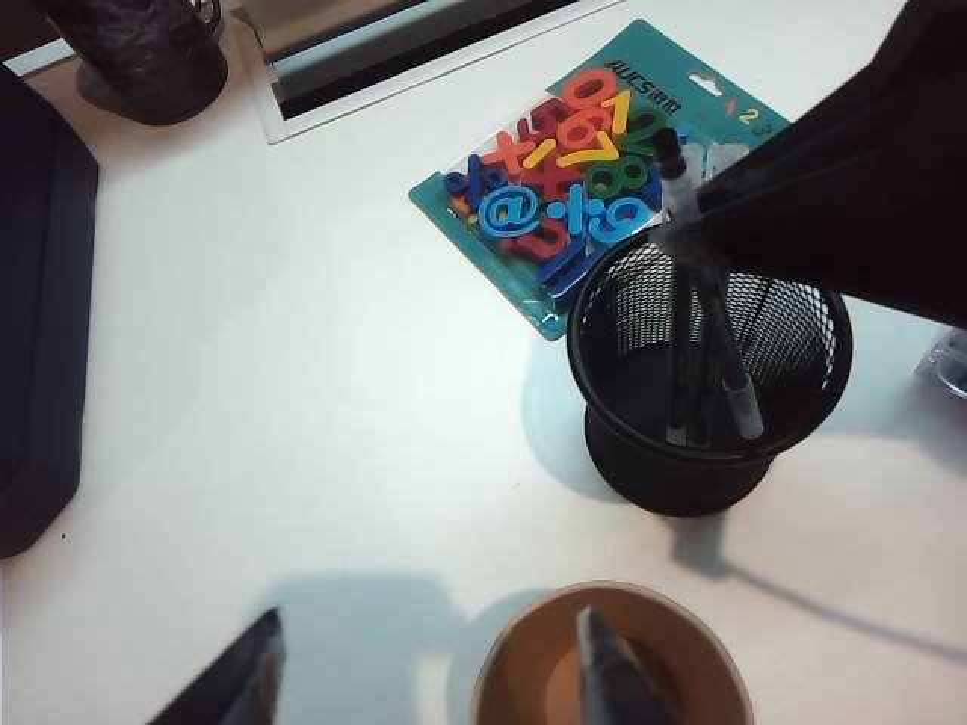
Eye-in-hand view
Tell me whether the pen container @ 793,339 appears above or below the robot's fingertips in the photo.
above
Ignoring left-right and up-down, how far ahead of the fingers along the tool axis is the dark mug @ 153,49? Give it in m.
0.380 metres
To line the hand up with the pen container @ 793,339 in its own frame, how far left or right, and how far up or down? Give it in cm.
right: 11.8 centimetres and down: 3.6 centimetres
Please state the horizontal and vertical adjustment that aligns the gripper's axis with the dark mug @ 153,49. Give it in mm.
left: 197 millimetres and up: 45 millimetres
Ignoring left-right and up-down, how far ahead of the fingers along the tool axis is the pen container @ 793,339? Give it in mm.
165 millimetres
